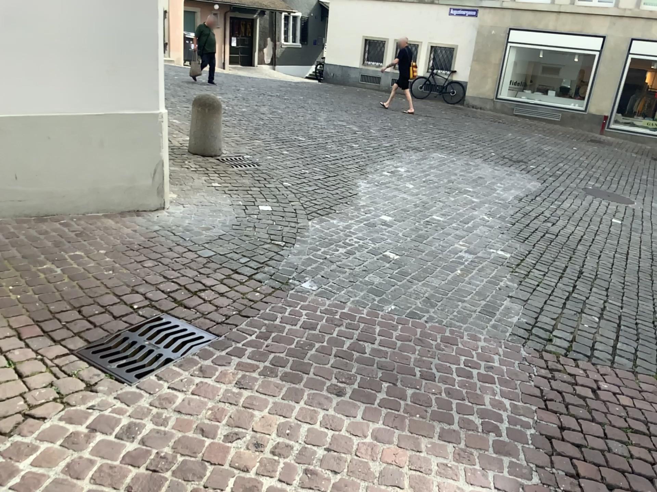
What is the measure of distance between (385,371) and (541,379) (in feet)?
2.77

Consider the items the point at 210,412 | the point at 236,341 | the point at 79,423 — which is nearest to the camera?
the point at 79,423

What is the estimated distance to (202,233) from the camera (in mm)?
4016

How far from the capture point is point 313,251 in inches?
159

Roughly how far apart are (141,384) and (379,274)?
1.99 meters

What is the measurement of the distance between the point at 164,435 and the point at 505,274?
3061mm

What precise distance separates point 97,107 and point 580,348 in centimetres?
351

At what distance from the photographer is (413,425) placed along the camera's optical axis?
2240mm

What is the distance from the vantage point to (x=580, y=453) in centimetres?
224

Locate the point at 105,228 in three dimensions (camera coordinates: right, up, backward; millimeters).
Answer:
(-1517, 127, -3787)

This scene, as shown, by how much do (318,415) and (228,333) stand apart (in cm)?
75

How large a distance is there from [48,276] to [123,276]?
15.2 inches

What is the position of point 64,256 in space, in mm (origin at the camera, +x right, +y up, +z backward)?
(-1554, -60, -3264)

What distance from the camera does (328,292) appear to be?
11.2ft

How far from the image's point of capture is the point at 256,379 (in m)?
2.39

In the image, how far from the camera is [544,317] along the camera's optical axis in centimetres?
357

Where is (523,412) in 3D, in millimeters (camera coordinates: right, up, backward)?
(904, -751, -2455)

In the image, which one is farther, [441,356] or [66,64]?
[66,64]

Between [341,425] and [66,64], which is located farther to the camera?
[66,64]

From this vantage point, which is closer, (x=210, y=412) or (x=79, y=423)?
(x=79, y=423)

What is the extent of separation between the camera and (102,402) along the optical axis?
211 cm

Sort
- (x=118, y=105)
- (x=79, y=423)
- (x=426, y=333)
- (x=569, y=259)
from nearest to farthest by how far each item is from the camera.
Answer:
(x=79, y=423) < (x=426, y=333) < (x=118, y=105) < (x=569, y=259)

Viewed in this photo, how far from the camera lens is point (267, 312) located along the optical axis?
3023 millimetres
